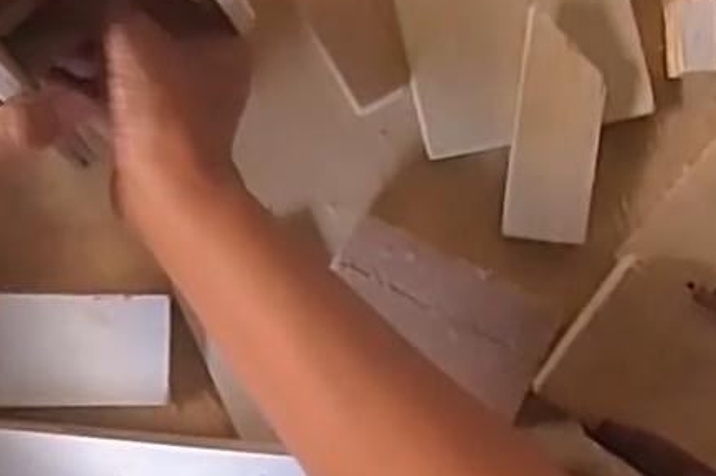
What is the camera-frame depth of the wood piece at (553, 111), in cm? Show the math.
Edge pixels: (547, 9), (516, 238)
Actual size parallel to the image plane: about 9.6 cm
Apparent size = sqrt((547 - 516)^2 + (238 - 9)^2) = 231 px
Focal length: about 1040 px
Distance from the camera = focal length * actual size / apparent size = 1040 * 9.6 / 231 = 43.2 cm
